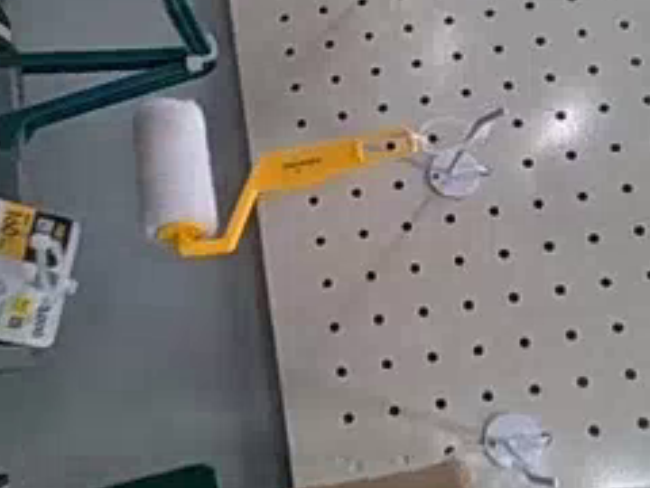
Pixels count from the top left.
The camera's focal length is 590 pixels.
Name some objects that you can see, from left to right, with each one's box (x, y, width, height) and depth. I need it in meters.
1. yellow paint roller: [135, 98, 285, 160], 0.316 m
2. white pegboard hook: [428, 108, 76, 90], 0.391 m
3. white pegboard hook: [482, 415, 76, 73], 0.353 m

